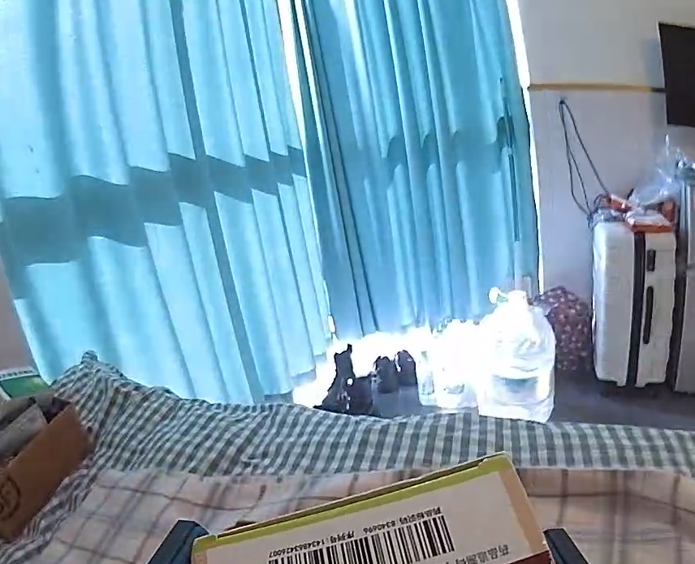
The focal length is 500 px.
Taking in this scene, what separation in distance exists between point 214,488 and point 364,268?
6.247ft

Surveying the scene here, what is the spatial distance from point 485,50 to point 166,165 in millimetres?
1403

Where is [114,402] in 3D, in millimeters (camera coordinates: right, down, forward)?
(-370, 174, 717)

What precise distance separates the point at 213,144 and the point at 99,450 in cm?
113.2

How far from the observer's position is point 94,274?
107.9 centimetres

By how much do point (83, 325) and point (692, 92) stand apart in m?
2.16

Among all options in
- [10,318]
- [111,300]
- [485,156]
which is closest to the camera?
[10,318]

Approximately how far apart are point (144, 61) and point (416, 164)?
1283 mm

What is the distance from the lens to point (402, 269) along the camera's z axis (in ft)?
7.66

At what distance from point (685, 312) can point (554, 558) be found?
1.82 m

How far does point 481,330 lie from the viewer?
163.7 centimetres

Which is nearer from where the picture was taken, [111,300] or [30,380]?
[30,380]

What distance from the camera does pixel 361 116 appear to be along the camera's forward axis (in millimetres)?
2179

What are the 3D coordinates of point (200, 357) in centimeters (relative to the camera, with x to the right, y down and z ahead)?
(-42.5, 20.6, 140.0)

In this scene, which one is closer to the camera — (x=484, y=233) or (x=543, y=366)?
(x=543, y=366)

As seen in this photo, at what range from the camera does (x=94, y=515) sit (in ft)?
1.58

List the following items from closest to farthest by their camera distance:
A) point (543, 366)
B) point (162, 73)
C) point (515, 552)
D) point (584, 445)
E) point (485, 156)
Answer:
point (515, 552) < point (584, 445) < point (162, 73) < point (543, 366) < point (485, 156)

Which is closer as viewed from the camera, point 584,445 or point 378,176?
point 584,445

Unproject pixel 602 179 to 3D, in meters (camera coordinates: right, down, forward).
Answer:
(1.017, -0.465, 1.840)

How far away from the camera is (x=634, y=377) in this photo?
1.61 m

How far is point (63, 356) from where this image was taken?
38.01 inches

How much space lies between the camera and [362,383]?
192.2 centimetres

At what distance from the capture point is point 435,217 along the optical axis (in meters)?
2.22
